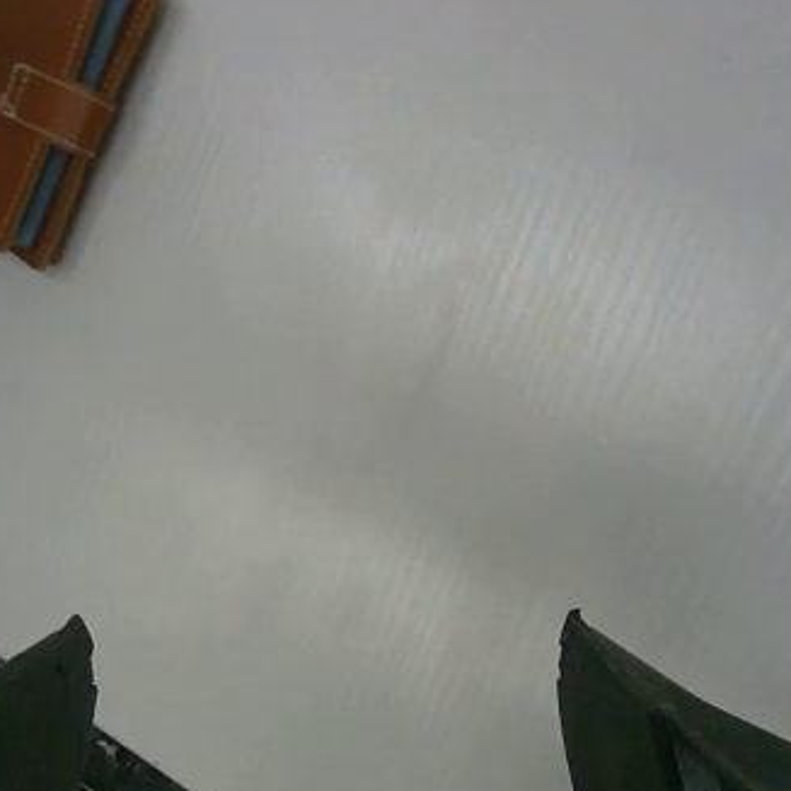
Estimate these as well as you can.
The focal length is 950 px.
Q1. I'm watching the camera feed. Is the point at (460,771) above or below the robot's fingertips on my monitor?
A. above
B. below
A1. B.

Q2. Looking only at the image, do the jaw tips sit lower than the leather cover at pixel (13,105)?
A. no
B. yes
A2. B.

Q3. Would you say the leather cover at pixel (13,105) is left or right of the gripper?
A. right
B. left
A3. B.

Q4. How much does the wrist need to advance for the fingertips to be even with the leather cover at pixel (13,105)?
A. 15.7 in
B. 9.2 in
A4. B.

